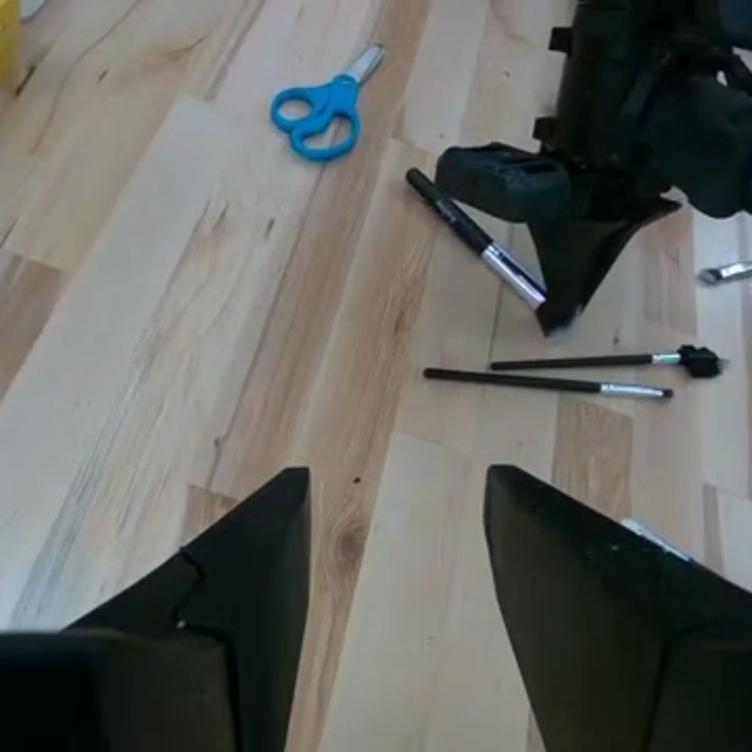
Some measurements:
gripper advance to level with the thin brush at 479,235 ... 31 cm
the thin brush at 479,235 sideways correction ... Right 7 cm
